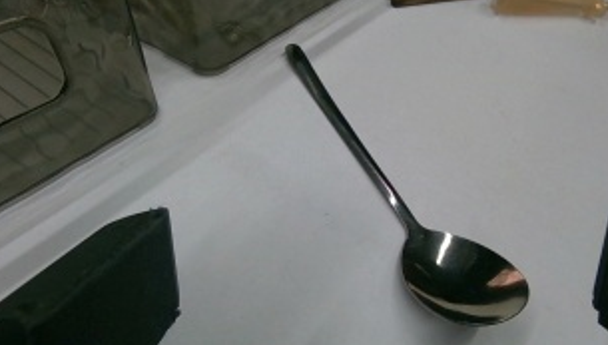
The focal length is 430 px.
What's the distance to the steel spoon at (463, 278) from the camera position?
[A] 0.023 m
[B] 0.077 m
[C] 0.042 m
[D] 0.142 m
D
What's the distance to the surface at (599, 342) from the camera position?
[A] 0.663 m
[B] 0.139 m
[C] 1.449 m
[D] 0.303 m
B
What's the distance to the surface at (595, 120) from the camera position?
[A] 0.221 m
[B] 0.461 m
A
